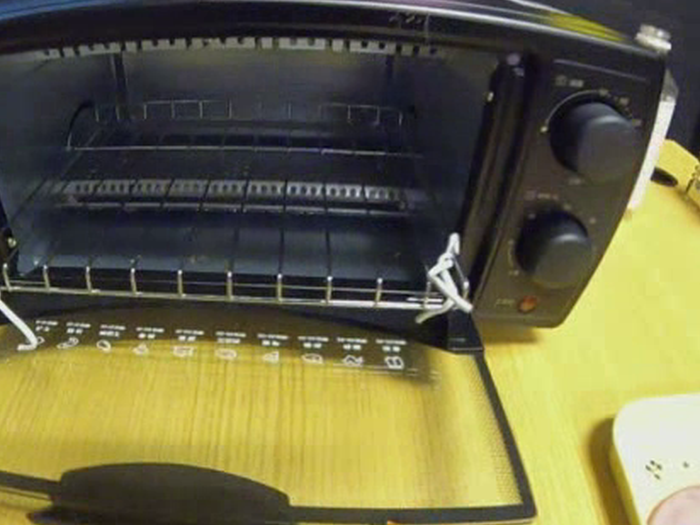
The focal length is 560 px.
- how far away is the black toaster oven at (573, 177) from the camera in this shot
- I'd estimate 23.3 centimetres.
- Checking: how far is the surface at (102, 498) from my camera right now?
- Maybe 16.1 centimetres.
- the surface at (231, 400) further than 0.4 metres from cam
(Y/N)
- N
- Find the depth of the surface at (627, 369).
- 30.0 centimetres from the camera.
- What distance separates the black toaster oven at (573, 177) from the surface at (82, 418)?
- Looks like 26.1 centimetres.
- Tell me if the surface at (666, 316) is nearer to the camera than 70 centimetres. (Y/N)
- Y
